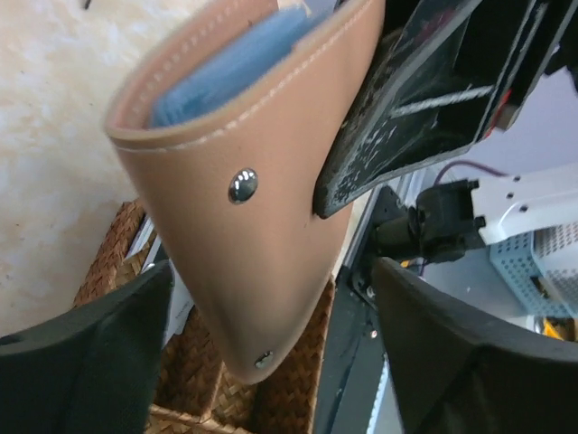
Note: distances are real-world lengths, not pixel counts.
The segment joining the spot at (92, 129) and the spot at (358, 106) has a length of 295 mm.
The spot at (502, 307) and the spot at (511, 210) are 447 mm apart.
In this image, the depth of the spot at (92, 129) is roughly 332 mm.
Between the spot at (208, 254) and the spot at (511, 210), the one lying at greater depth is the spot at (511, 210).
